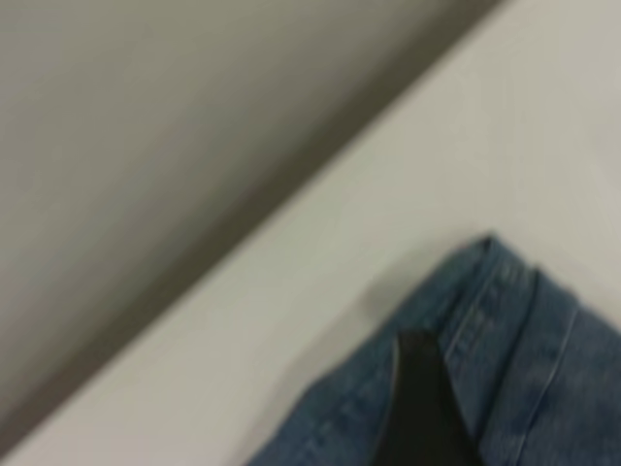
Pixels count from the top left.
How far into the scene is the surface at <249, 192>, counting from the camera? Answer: I'd say 0.462 metres.
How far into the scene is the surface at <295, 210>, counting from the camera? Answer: I'd say 0.417 metres.
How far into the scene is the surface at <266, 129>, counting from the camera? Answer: I'd say 0.435 metres.
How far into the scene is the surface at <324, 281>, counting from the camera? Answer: I'd say 0.403 metres.
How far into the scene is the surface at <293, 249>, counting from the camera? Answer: I'd say 0.411 metres.
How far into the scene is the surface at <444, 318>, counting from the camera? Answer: I'd say 0.374 metres.
